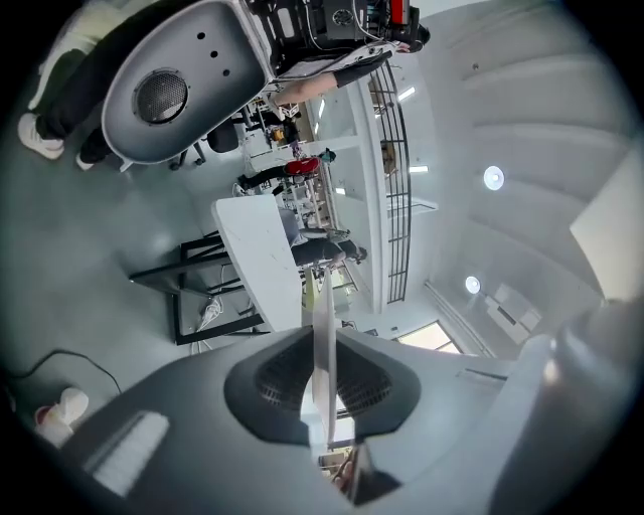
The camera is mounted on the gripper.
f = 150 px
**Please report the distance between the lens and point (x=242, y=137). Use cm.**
233.3 cm

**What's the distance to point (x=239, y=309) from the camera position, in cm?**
138.4 cm

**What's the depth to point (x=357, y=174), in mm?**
3369 mm

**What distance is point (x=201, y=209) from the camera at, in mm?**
1132 mm

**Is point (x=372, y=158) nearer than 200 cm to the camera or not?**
no

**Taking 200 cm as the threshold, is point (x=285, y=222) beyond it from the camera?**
no

